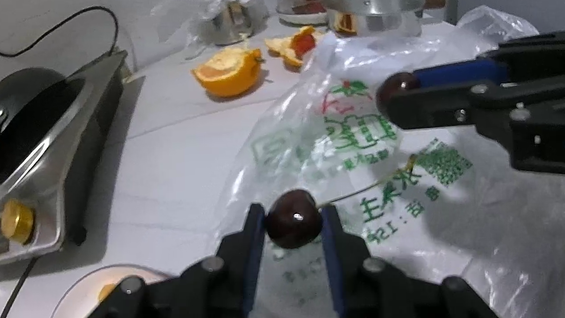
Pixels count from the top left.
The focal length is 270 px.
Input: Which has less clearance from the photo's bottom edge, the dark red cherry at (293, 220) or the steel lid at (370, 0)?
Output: the dark red cherry
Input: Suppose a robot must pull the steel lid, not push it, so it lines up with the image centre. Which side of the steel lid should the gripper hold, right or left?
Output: left
